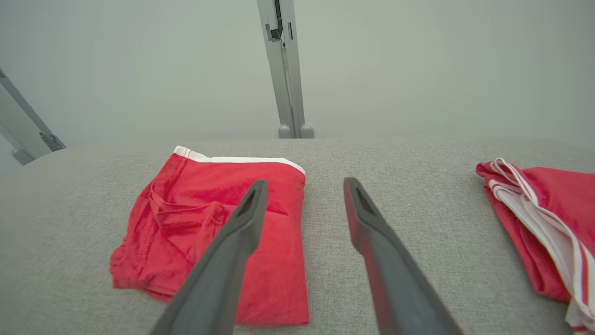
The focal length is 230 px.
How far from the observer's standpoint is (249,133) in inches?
28.82

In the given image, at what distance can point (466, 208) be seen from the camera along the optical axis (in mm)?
235

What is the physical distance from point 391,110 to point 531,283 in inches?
19.74

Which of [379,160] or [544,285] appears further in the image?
[379,160]

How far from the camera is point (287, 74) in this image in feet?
1.963

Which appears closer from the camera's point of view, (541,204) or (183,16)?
(541,204)

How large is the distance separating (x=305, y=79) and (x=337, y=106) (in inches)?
4.44

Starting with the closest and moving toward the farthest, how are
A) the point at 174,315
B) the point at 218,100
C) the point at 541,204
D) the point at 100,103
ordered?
the point at 174,315
the point at 541,204
the point at 218,100
the point at 100,103

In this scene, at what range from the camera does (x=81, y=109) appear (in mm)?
798

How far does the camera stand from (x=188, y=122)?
2.455 ft

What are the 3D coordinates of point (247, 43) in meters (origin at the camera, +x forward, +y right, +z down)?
(0.562, -0.121, -0.304)

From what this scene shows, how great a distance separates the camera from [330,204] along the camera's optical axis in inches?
10.06

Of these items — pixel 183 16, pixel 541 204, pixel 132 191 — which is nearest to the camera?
pixel 541 204

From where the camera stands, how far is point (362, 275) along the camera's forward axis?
192 millimetres

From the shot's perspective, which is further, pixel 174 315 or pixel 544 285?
pixel 544 285

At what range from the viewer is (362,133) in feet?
2.188

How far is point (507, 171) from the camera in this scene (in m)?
0.222

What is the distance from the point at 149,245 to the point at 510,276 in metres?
0.296

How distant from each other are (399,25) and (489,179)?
404mm

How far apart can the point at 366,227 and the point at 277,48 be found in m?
0.578

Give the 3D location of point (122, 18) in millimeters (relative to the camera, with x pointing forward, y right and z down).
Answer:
(572, -453, -383)

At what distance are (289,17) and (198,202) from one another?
0.482 m

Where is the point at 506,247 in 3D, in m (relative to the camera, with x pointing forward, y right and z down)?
(0.199, 0.187, 0.072)
